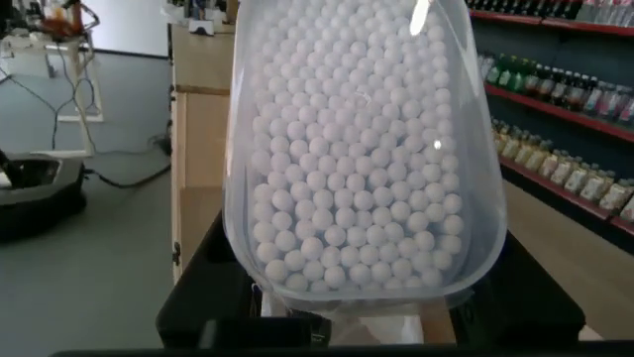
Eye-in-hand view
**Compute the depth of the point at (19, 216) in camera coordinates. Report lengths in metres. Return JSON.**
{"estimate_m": 1.416}

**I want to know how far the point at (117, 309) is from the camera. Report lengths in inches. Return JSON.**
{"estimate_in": 52.1}

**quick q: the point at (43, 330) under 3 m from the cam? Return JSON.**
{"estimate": true}

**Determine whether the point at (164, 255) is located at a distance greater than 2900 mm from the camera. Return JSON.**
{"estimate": false}

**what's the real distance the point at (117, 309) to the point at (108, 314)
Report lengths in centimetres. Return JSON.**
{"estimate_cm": 3.4}

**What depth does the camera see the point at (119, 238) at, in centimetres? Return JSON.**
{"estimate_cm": 167.6}

